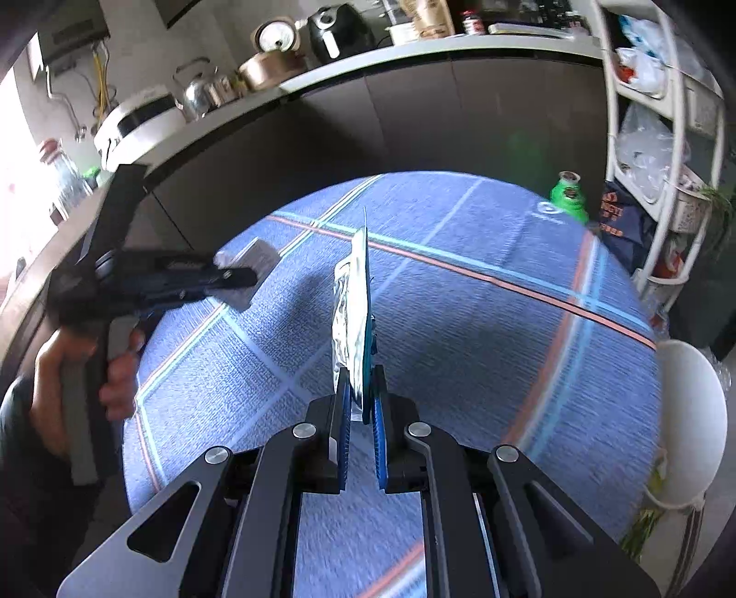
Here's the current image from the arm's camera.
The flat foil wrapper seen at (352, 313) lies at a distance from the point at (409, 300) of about 0.11 m.
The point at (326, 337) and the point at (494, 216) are 0.20 m apart.
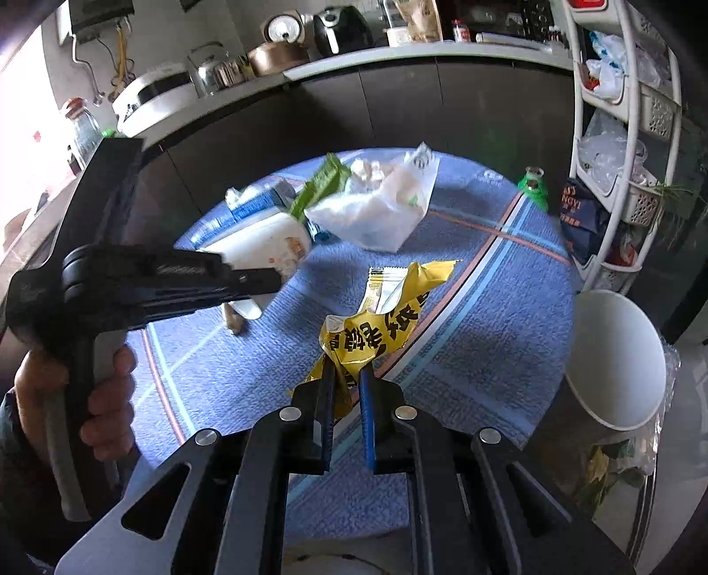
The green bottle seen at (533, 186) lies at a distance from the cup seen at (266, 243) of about 0.84 m.
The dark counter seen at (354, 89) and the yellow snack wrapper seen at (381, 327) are 1.11 m apart.
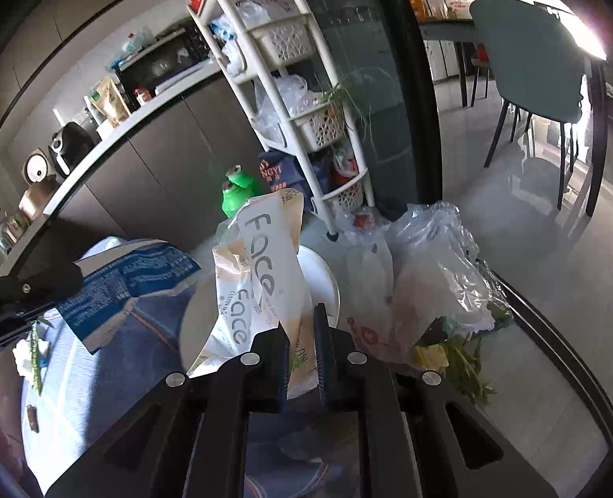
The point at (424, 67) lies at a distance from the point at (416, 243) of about 0.47 m.
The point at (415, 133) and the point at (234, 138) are 0.80 m apart.
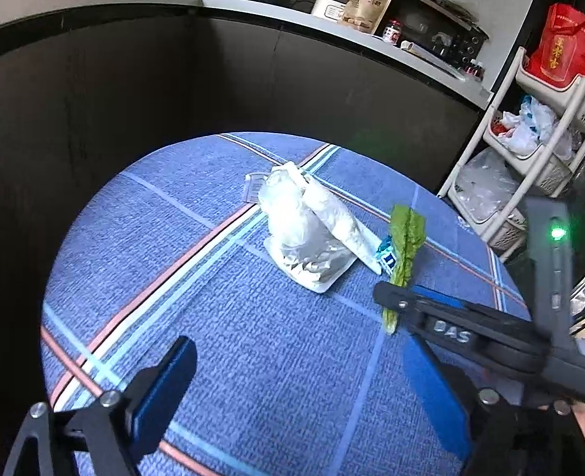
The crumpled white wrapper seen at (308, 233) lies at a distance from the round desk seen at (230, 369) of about 0.12 m.
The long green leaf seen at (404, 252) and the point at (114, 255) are 0.25 m apart.
